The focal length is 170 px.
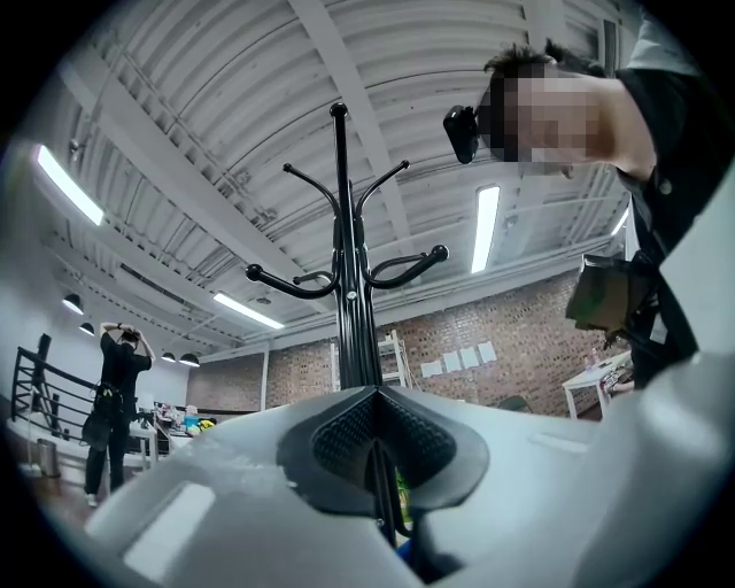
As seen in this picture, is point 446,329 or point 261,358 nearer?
point 446,329

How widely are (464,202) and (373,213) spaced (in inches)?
41.30

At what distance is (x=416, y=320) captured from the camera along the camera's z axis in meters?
2.736

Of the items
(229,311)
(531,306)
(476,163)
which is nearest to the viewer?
(476,163)

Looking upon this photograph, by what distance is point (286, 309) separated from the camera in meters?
2.949

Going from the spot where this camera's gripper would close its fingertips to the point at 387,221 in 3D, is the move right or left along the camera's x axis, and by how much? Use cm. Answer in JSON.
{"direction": "right", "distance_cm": 16.2}

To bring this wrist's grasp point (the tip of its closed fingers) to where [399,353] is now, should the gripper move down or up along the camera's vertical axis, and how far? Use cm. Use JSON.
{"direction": "down", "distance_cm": 57.7}

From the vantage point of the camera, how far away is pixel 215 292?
240.0cm

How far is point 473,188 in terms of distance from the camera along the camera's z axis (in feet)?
5.071

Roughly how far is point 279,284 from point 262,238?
202.7 cm

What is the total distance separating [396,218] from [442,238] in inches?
32.17

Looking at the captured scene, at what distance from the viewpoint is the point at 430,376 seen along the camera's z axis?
233.4 cm

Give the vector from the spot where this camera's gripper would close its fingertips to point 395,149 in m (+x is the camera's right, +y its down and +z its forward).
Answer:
(0.189, -1.340, 1.096)

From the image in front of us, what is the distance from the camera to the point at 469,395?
2.057 meters

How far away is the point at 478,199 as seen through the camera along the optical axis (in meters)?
1.119

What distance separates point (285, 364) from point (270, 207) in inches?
113.91

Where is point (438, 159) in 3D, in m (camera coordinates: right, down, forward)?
(0.600, -1.299, 1.283)

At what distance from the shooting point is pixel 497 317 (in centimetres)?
233.5

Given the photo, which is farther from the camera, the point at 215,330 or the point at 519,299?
the point at 215,330

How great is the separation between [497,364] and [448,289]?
1333 millimetres

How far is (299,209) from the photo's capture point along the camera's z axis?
1.588 m

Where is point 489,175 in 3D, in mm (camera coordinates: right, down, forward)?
(1231, -1320, 1390)

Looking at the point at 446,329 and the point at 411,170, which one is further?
the point at 446,329

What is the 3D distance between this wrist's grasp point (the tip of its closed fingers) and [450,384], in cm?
261.6

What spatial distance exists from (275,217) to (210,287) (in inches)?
73.87

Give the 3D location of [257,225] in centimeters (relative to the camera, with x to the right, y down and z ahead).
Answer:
(-126.7, -83.0, 163.8)

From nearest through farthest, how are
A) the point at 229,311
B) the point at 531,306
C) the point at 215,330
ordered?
the point at 531,306
the point at 229,311
the point at 215,330
